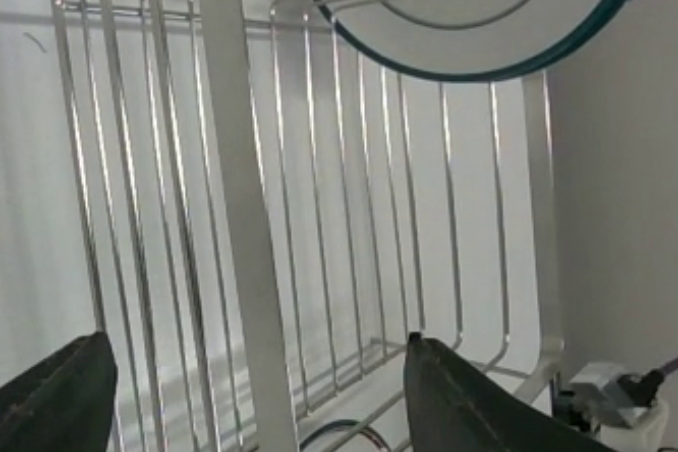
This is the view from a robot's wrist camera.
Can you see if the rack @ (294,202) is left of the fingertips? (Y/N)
N

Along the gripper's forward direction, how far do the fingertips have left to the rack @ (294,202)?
22.5 centimeters

